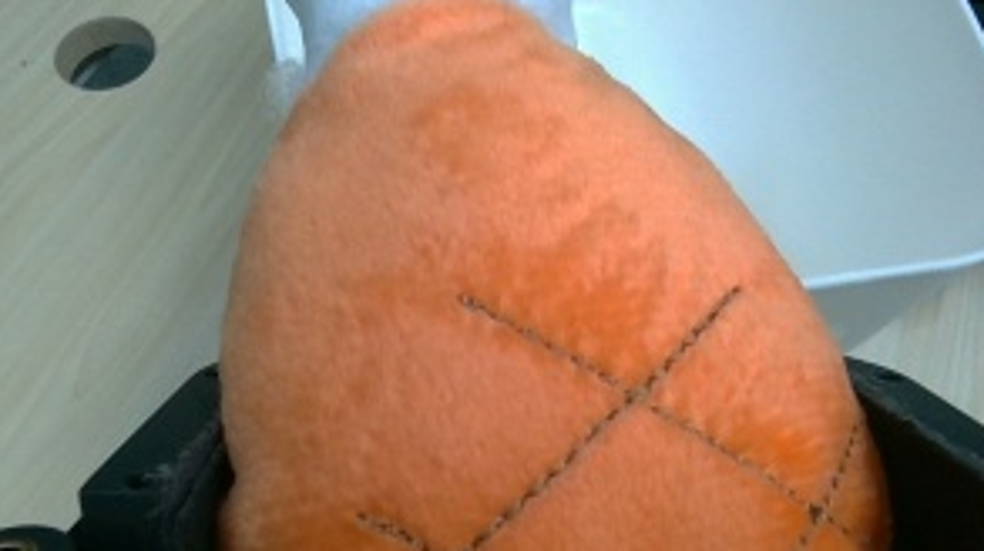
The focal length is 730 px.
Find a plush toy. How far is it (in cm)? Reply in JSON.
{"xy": [559, 532], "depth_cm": 6.4}
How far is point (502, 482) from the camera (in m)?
0.06
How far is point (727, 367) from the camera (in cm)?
7.0
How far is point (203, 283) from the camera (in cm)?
31.7
